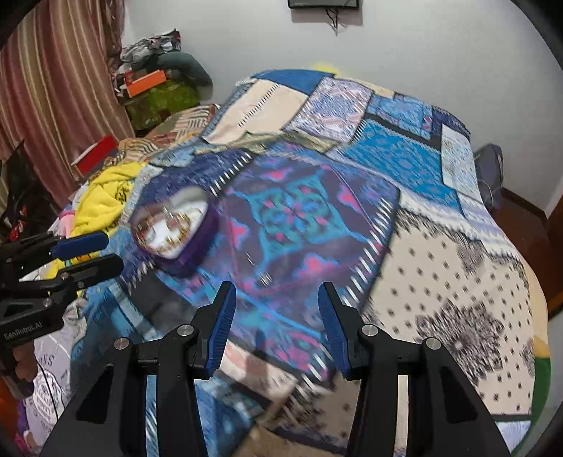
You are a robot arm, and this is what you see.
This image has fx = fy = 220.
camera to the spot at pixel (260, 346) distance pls 6.3 in, roughly.
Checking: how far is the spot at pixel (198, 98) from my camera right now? Estimated at 59.0 in.
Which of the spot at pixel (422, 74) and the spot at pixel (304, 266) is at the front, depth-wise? Looks like the spot at pixel (304, 266).
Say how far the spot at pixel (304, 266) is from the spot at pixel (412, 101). Around 25.6 in, point to point.
